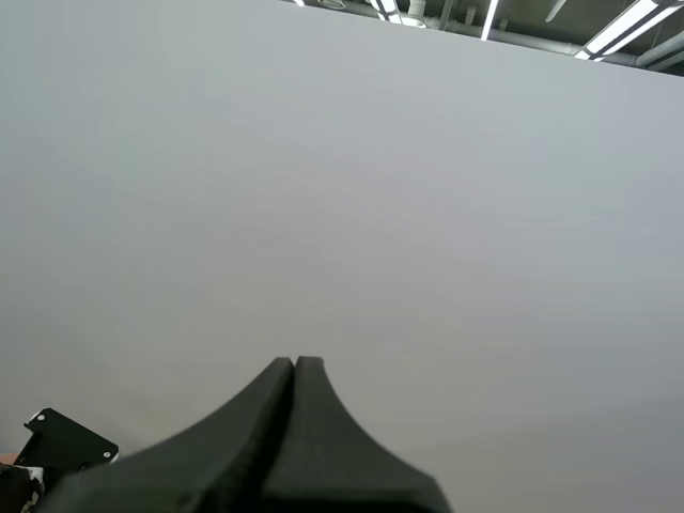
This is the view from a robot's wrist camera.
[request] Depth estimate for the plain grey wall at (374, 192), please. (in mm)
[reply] 483 millimeters
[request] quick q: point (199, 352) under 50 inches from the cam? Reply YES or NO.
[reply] YES
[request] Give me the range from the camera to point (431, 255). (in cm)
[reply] 46.5 centimeters
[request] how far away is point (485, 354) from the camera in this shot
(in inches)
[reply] 18.4 inches
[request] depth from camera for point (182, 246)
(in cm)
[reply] 54.6 centimeters
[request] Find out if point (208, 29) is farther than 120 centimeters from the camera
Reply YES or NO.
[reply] NO
